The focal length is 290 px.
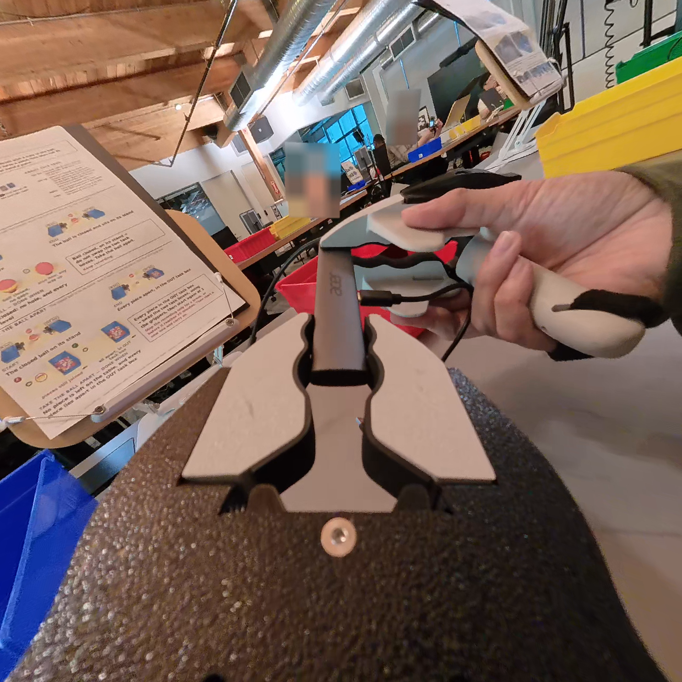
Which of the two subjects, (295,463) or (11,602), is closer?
(295,463)

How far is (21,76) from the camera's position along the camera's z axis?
9.221 feet

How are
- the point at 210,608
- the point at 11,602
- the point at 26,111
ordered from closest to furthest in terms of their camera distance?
the point at 210,608 < the point at 11,602 < the point at 26,111

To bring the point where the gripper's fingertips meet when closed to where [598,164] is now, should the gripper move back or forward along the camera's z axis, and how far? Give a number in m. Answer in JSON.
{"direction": "forward", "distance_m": 0.350}

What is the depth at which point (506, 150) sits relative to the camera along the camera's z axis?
950 millimetres

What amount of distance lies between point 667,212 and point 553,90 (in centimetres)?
114.4

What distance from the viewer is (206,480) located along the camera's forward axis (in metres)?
0.062

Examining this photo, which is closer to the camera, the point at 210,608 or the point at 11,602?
the point at 210,608

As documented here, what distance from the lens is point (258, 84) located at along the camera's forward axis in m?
4.374

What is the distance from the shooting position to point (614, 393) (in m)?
0.198

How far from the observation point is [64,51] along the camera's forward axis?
2.953m

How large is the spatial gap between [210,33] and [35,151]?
5.007 metres

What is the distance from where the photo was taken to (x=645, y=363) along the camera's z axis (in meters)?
0.206

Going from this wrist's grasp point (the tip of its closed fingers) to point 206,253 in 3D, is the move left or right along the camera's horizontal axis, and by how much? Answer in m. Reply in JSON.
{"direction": "left", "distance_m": 0.222}

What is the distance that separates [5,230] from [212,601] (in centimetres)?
58.6

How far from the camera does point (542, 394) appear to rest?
0.729 feet

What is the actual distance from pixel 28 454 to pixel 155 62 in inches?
212.01

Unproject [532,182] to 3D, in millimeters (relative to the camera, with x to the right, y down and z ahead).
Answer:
(99, -82, 148)

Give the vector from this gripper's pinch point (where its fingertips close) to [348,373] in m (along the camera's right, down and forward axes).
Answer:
(0.003, 0.022, -0.041)

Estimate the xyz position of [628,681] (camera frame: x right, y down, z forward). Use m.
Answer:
(0.037, 0.044, 0.037)

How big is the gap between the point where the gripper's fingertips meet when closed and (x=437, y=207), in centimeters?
8.0

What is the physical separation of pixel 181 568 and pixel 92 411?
407 millimetres

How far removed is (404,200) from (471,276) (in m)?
0.059

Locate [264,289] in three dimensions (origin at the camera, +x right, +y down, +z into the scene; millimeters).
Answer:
(-592, -401, 2222)

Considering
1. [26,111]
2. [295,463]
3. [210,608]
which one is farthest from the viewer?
[26,111]

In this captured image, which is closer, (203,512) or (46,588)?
(203,512)

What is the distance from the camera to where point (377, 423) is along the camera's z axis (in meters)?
0.074
